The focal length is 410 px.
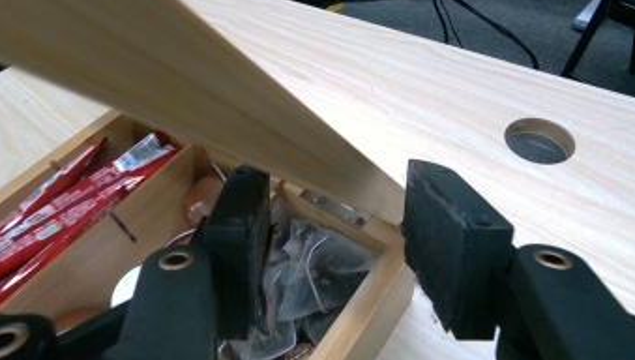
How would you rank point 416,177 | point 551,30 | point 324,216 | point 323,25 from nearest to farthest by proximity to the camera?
point 416,177 → point 324,216 → point 323,25 → point 551,30

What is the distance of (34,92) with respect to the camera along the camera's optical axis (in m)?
0.434

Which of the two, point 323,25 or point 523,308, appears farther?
point 323,25

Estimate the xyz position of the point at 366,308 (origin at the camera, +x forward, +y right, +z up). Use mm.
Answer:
(178, 21, -55)

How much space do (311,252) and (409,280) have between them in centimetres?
5.4

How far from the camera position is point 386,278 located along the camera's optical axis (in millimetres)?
186

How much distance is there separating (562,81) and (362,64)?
0.590 feet

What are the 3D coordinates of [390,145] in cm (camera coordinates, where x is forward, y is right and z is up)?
(33.5, 6.0, 2.9)

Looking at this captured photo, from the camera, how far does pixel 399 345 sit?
23.9cm

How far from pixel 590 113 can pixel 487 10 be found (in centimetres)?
141.0

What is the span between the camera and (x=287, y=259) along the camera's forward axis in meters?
0.213

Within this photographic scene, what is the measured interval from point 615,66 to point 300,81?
4.340 feet

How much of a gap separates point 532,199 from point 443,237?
0.246 metres

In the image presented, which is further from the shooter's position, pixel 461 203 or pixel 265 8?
pixel 265 8

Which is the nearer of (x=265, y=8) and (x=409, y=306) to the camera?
(x=409, y=306)

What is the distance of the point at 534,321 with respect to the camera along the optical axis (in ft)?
0.195

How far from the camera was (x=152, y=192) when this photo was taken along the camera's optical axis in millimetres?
242

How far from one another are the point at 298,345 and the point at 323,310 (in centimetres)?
2.2

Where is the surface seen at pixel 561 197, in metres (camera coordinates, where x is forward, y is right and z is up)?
(0.290, 0.170, -0.012)

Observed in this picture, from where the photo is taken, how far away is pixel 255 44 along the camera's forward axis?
44.7cm

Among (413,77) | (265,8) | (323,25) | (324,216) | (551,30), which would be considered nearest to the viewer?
(324,216)

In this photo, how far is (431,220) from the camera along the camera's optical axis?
0.085m

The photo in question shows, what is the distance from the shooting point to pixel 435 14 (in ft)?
5.126
